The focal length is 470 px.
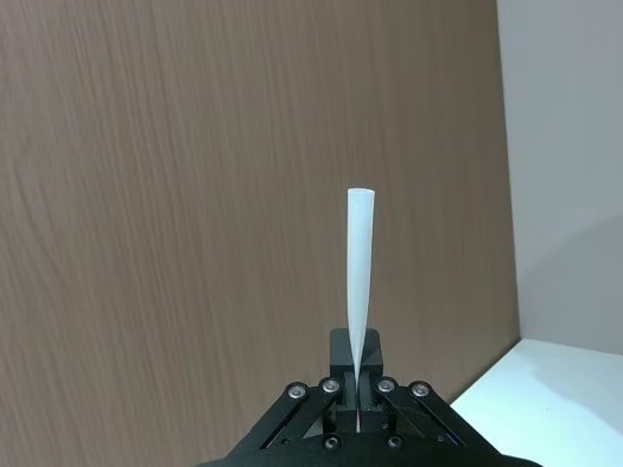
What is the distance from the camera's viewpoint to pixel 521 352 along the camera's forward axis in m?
0.747

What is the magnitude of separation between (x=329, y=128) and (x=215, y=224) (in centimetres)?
15.9

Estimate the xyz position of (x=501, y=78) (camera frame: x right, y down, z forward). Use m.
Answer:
(0.299, -0.244, 0.721)

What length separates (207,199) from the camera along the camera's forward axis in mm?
369

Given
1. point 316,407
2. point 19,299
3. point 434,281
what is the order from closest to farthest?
point 316,407 → point 19,299 → point 434,281

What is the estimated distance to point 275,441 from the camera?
0.465ft

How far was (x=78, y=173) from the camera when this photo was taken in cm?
30.5

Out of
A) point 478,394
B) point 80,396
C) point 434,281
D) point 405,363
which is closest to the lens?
point 80,396

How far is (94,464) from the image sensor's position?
31.5 cm

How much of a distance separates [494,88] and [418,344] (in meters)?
0.410

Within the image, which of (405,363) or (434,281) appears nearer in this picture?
(405,363)

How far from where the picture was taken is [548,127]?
69.1cm

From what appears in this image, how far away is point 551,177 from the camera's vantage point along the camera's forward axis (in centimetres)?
70.4

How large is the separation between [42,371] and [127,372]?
5.4 cm

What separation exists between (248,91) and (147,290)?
0.180m

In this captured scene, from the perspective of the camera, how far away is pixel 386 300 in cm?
53.0

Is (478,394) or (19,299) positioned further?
(478,394)

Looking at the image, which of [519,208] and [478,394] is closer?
[478,394]

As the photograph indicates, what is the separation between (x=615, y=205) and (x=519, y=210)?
0.465 ft

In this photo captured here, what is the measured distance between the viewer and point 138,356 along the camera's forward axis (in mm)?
334

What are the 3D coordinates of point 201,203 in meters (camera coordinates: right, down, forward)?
(-0.084, -0.023, 0.365)

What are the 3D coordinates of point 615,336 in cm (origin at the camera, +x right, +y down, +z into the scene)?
(46.8, 15.8, 68.7)

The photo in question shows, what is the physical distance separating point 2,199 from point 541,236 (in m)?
0.717
